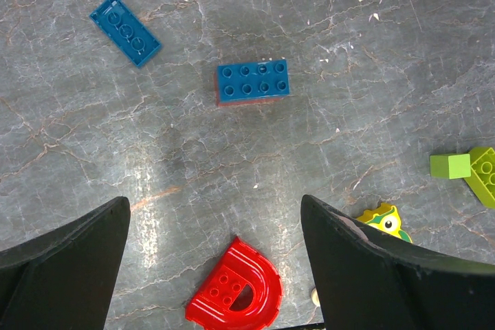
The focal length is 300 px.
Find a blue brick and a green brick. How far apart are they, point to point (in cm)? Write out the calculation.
Blue brick: at (113, 16), depth ≈ 27.7 cm
Green brick: at (450, 164), depth ≈ 30.6 cm
Difference across the image ≈ 36.8 cm
Depth difference = 30.6 − 27.7 = 2.9 cm
Straight-line distance = √(difference across the image² + depth difference²) = √(36.8² + 2.9²) = 36.9 cm
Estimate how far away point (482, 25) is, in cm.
32.6
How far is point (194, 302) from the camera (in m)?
0.30
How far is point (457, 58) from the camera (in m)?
0.33
